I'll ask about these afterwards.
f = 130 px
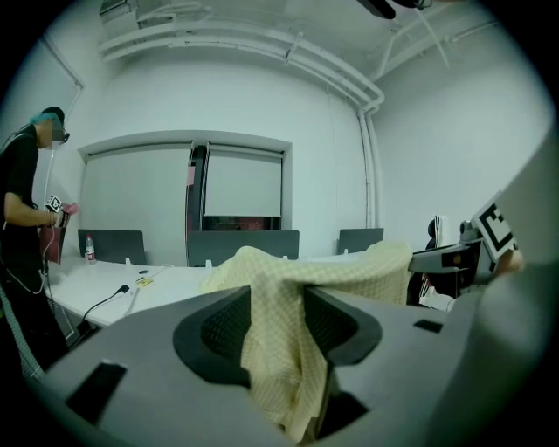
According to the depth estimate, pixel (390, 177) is 52.9 inches from the camera.
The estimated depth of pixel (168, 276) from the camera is 23.6 inches.
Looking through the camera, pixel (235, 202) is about 43.0 inches away.
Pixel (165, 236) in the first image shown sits 33.6 inches from the camera.
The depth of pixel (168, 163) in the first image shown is 32.9 inches.
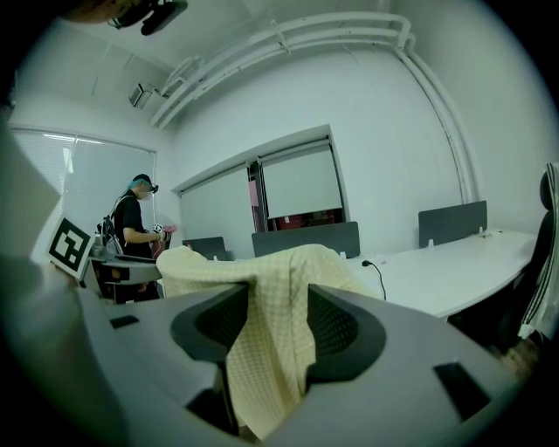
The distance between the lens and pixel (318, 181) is 43.1 inches.
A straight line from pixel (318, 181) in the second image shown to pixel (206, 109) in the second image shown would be 70.9 inches long.
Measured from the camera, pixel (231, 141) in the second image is 46.6 inches away.
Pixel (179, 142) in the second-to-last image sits 33.7 inches from the camera.
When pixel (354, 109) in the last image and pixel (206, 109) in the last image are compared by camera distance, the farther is pixel (206, 109) in the last image.
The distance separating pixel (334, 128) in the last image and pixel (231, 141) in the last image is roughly 38.6 inches.
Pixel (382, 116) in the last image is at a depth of 27.2 inches.
